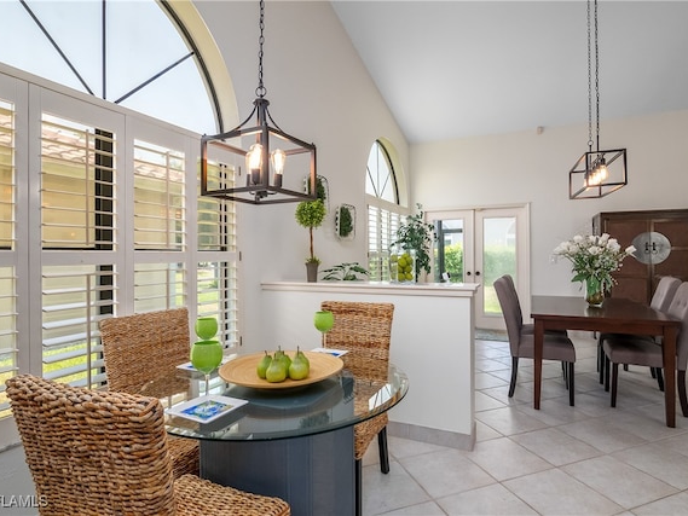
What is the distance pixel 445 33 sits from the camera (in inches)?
176

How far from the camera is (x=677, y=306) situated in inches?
127

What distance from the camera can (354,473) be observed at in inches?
66.6

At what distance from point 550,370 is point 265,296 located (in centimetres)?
320

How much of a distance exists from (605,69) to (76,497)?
6.13 metres

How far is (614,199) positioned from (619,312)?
312 cm

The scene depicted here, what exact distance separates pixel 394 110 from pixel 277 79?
3.08 meters

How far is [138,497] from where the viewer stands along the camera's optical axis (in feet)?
2.82

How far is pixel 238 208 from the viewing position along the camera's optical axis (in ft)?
9.78

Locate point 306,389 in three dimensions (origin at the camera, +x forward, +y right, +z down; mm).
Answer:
(1498, -142, 502)

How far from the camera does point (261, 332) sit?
314 cm

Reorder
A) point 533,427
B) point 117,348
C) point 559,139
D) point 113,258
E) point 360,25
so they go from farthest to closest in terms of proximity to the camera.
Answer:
point 559,139
point 360,25
point 533,427
point 113,258
point 117,348

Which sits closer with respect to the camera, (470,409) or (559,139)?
(470,409)

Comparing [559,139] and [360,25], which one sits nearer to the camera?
[360,25]

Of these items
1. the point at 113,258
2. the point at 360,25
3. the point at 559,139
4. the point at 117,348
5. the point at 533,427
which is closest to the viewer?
the point at 117,348

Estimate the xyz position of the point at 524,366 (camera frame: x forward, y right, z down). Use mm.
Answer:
(4365, 2027, 1222)

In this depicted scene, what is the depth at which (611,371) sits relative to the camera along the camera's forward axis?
335 centimetres

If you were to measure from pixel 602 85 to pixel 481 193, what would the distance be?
2131 millimetres

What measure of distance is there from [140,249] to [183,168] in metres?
0.59

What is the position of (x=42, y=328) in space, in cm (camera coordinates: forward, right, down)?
(183, -138, 32)

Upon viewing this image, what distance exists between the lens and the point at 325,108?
13.6 ft

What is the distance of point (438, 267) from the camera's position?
6807 millimetres

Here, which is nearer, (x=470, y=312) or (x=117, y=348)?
(x=117, y=348)
